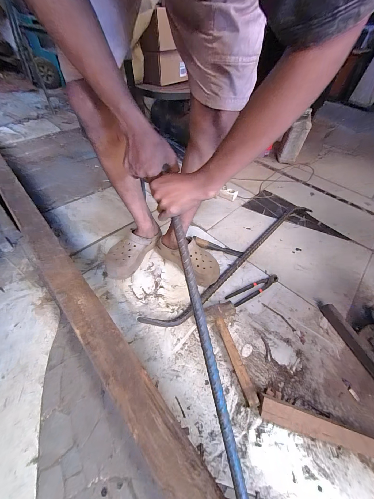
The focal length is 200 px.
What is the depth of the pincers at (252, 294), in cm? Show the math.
Opposite edges: (227, 299), (274, 275)
Physical size ≈ 18.9 cm
Apparent size = sqrt((274 - 227)^2 + (299 - 275)^2) = 53 px
Depth = focal length * physical size / apparent size = 200 * 18.9 / 53 = 71.3 cm
